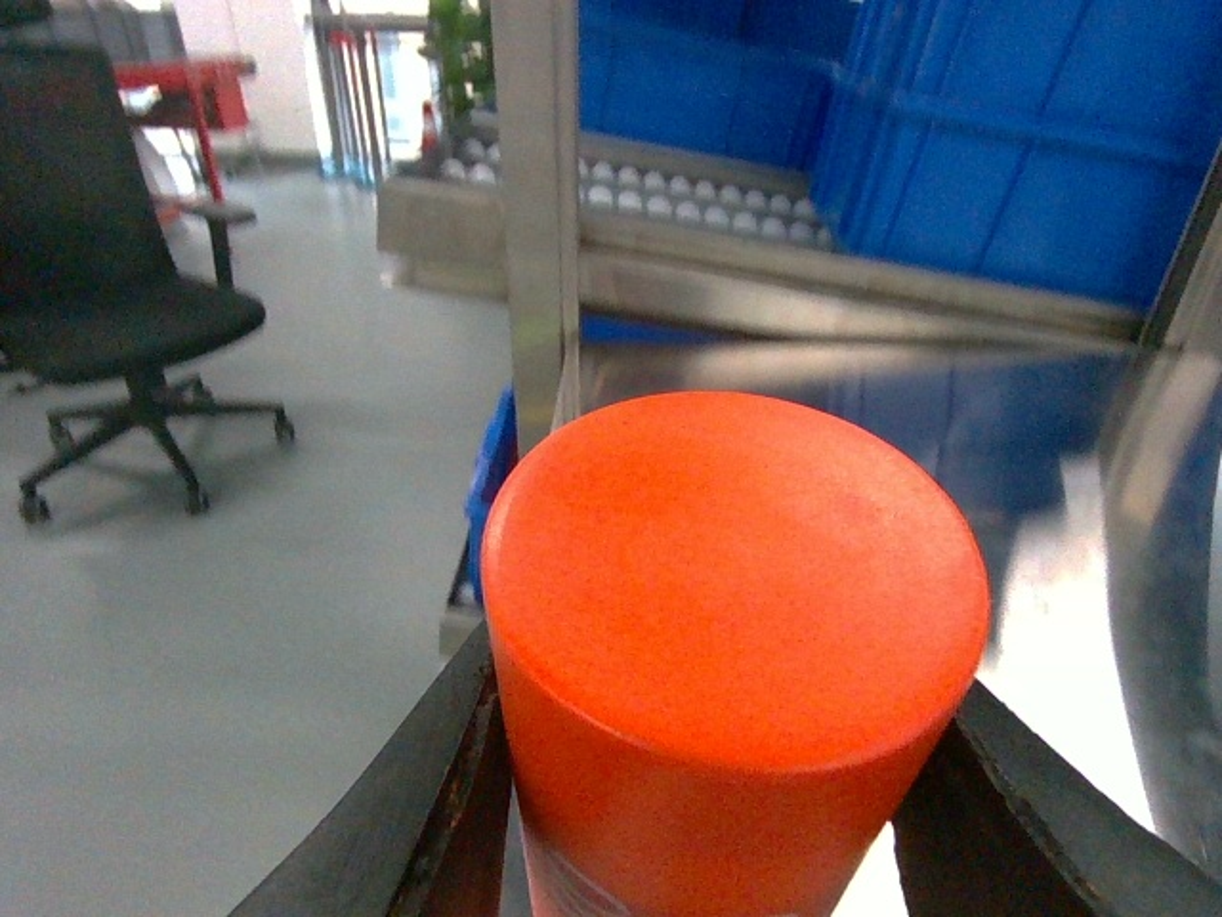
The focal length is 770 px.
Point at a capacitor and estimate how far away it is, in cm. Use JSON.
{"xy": [737, 554], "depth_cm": 6.7}
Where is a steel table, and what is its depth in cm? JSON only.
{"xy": [1068, 633], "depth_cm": 39.3}
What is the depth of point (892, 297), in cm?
75.6
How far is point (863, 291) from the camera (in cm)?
75.4
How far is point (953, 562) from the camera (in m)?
0.069
